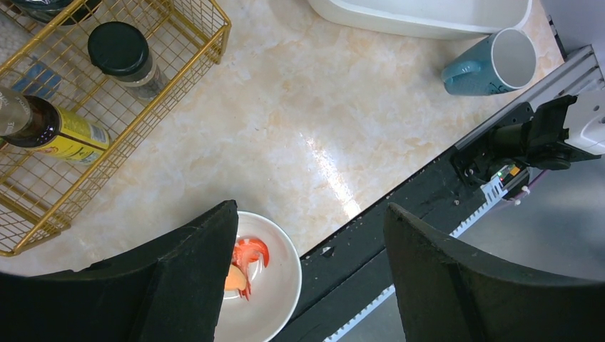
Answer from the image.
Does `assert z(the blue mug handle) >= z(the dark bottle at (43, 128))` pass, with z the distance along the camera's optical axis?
yes

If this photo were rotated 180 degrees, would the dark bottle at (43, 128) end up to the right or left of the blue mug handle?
right

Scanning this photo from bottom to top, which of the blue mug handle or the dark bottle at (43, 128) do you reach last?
the blue mug handle

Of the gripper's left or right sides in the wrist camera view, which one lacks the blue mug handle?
left

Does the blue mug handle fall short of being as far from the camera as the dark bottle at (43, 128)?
no

